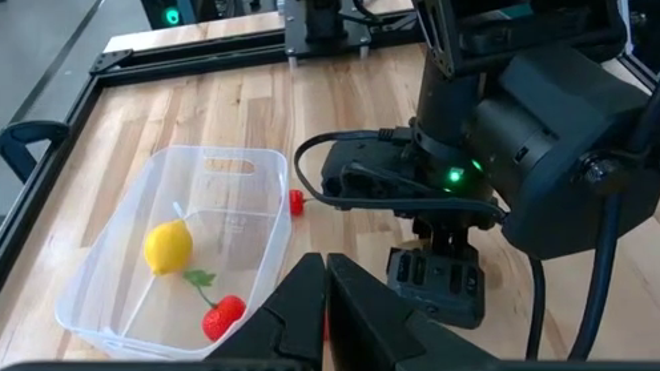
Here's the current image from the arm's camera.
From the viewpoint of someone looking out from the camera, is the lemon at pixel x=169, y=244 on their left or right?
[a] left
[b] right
[a] left

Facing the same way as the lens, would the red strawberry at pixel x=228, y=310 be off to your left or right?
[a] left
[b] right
[a] left

